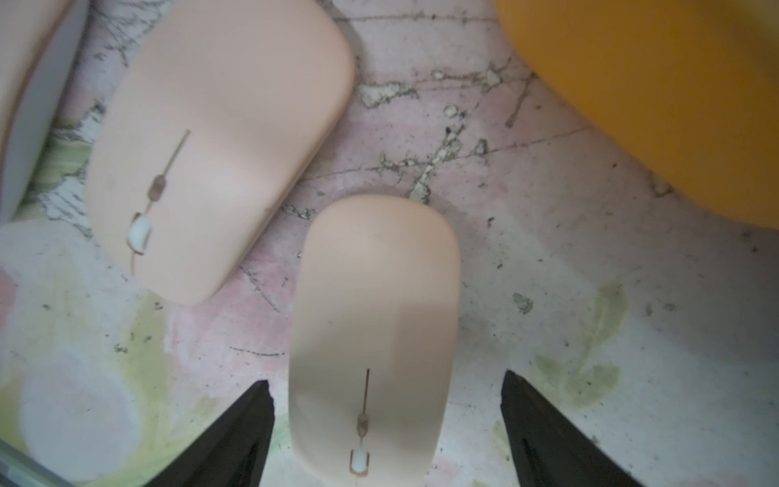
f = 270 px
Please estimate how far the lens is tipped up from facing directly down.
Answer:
12 deg
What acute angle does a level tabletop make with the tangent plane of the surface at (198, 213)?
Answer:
9 deg
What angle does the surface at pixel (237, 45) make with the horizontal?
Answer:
14 deg
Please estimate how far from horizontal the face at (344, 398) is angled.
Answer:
6 deg
